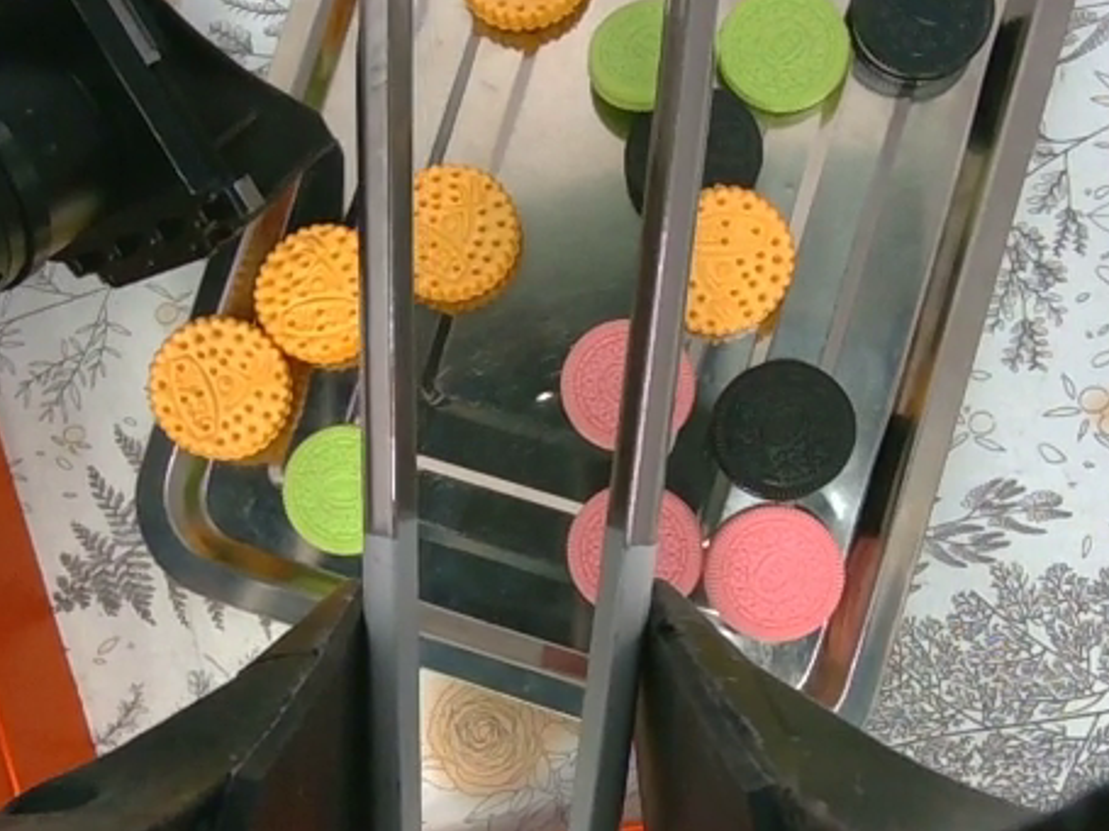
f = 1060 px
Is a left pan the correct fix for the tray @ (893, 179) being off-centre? no
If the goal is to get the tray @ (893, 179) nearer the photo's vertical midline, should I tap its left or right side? right
